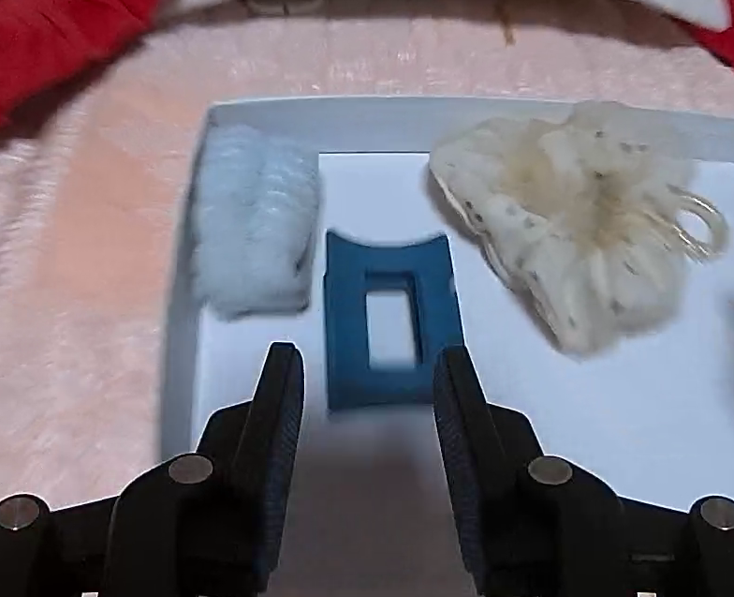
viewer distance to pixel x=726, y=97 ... 331 mm.
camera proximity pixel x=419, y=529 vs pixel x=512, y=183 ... Pixel x=419, y=529.
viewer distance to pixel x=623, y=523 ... 68 mm.
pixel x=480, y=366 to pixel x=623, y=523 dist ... 155 mm.
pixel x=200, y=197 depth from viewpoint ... 211 mm.
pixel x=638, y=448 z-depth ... 207 mm.
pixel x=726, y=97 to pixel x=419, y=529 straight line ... 349 mm.
